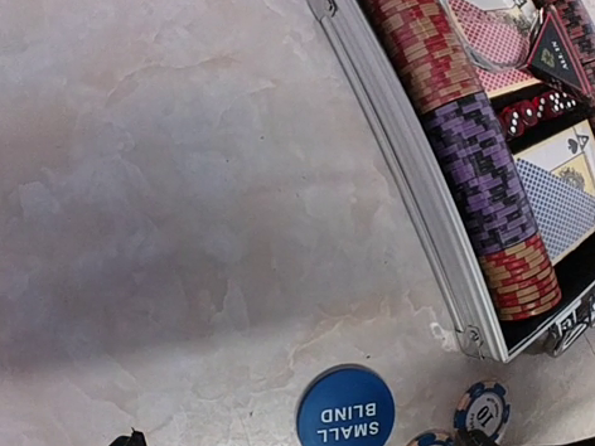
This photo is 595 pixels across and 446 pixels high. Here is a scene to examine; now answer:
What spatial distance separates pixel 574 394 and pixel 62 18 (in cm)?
36.9

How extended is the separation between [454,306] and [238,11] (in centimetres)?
18.0

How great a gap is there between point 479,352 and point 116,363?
0.169 m

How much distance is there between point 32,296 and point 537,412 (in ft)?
0.923

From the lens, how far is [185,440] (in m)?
0.168

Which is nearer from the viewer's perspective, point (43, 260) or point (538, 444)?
point (43, 260)

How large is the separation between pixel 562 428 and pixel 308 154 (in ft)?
0.797

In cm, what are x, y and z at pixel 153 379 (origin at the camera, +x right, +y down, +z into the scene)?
(-5.9, 6.4, 16.8)

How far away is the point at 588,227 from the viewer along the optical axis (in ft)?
0.744

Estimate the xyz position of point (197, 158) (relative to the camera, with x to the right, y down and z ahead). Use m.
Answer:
(-0.043, -0.028, 0.186)

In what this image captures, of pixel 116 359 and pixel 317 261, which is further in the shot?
pixel 317 261

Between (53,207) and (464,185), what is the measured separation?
0.576ft

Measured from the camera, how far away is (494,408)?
8.60 inches

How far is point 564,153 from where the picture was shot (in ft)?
0.743

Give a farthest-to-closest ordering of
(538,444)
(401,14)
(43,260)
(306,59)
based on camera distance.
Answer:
1. (538,444)
2. (306,59)
3. (401,14)
4. (43,260)

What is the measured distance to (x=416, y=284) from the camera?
21.2cm

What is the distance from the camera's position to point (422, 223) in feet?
0.681

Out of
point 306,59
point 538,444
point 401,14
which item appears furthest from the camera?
point 538,444

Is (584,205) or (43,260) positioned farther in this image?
(584,205)

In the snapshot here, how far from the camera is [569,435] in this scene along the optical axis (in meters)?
0.240

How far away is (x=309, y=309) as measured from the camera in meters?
0.193

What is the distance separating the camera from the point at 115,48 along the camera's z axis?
17.9 cm

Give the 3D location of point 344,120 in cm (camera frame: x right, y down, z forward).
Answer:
(2.3, -4.9, 21.0)
